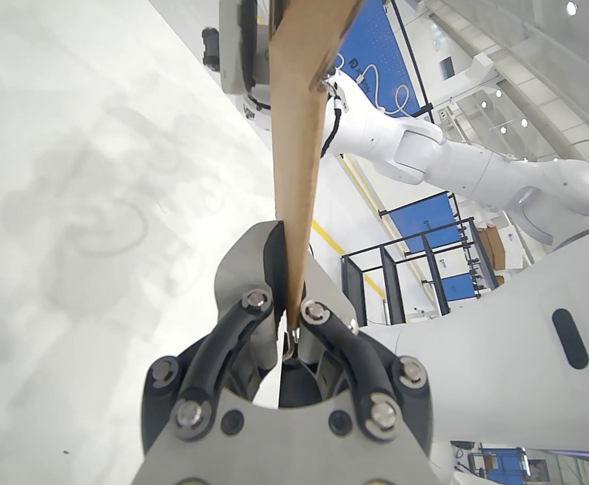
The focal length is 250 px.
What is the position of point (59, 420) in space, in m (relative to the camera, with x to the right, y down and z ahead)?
(-0.192, 0.146, 0.185)

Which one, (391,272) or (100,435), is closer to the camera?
(100,435)

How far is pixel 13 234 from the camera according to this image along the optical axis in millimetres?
196

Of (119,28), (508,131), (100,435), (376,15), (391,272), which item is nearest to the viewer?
(100,435)

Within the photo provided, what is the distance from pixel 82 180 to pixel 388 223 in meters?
4.231

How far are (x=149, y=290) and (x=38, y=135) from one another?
193 mm

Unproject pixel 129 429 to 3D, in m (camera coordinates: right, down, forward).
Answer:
(-0.158, 0.179, 0.225)

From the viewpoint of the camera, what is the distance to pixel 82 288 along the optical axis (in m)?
0.231

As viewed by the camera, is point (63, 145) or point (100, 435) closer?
point (100, 435)

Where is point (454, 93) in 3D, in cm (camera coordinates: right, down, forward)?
(282.9, -264.1, 437.0)

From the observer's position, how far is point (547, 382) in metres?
0.278

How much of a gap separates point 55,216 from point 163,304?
0.141 meters

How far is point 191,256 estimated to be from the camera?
35.3cm

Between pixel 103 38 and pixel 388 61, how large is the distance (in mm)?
2995

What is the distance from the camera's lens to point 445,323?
454 mm

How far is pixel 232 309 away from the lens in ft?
0.293

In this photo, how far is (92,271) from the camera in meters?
0.242

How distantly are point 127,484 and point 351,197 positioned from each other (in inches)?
127.05

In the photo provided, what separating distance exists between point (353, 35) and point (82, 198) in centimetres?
303.7

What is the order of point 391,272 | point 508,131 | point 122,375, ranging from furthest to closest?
point 508,131 → point 391,272 → point 122,375

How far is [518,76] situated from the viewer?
3743mm

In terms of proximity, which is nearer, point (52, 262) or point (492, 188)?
point (52, 262)

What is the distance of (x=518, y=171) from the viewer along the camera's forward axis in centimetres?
40.4
